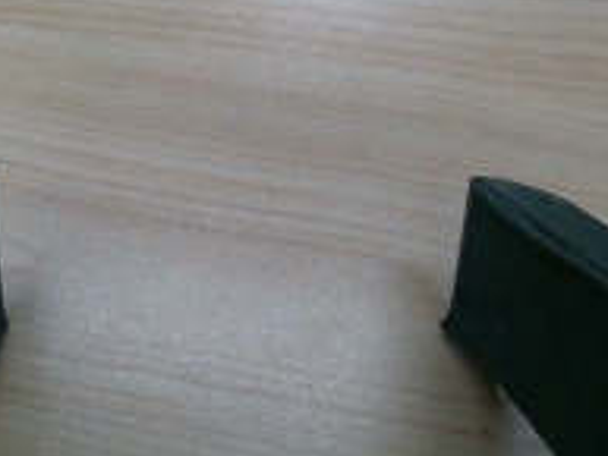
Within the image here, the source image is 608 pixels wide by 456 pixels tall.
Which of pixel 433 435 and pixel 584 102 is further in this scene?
pixel 584 102

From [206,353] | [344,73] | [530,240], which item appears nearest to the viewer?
[530,240]

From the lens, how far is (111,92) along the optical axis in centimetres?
12.2

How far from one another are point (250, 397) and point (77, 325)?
28 mm

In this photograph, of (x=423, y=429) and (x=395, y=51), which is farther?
(x=395, y=51)

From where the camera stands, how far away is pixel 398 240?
11.7 cm

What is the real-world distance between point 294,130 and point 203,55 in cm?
2.4

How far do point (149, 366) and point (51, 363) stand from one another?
1.5 cm

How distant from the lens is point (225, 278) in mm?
109

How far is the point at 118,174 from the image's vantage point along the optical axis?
11.4 centimetres

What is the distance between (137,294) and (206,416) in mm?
21

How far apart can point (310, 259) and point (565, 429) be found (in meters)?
0.05

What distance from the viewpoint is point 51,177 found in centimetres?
11.2

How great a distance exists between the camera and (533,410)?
3.28 inches

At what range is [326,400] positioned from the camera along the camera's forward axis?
10.3 cm

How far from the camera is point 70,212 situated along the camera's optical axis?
0.11 metres

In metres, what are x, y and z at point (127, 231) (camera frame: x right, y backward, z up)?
(-0.029, -0.110, -0.001)

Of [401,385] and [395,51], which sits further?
[395,51]

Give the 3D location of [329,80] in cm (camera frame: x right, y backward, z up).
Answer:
(0.4, -13.1, 2.8)

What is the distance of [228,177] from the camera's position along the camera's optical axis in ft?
0.39

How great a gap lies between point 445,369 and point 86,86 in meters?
0.08

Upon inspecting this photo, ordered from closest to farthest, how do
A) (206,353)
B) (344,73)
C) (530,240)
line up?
(530,240)
(206,353)
(344,73)

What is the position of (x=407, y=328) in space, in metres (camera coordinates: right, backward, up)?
(0.015, -0.110, -0.015)
